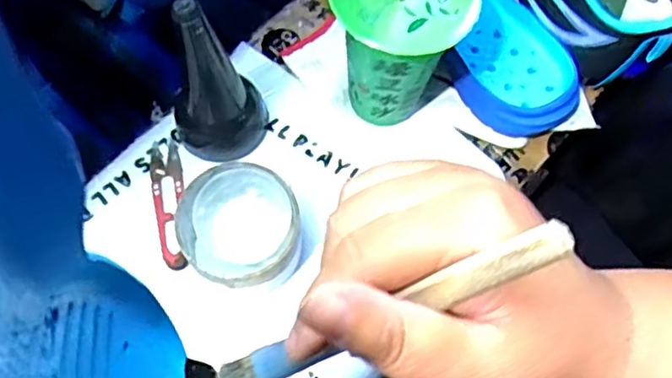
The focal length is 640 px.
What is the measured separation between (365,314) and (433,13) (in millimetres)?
268

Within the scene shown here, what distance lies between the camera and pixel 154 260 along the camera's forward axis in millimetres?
461

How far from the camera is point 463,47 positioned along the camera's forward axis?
0.519 meters

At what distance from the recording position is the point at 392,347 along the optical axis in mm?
183

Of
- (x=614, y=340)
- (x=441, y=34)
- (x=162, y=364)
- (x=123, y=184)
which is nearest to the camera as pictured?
(x=614, y=340)

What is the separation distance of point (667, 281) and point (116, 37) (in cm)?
51.4

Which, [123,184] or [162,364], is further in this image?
[123,184]

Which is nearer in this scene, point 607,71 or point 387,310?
point 387,310

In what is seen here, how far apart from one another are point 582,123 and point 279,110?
24.3 cm

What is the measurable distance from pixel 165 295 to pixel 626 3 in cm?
39.1

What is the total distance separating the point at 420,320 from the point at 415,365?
1.3cm

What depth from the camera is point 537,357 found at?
19.7 centimetres

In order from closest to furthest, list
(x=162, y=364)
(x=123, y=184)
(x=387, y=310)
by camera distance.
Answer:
(x=387, y=310) → (x=162, y=364) → (x=123, y=184)

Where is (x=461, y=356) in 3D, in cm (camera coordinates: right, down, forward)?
(3.7, 5.0, 19.0)

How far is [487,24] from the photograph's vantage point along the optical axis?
20.80 inches

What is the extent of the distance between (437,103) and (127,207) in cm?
25.5

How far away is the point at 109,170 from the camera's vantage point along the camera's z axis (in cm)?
49.0

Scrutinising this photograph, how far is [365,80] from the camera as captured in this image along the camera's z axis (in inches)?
17.91

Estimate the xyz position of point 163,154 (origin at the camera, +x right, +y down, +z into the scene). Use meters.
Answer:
(-0.133, -0.026, 0.497)

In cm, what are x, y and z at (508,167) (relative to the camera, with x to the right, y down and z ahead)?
(13.6, -1.7, 50.8)

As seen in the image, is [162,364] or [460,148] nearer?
[162,364]

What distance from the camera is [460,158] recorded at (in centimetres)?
50.5

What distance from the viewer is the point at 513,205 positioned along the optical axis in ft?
0.661
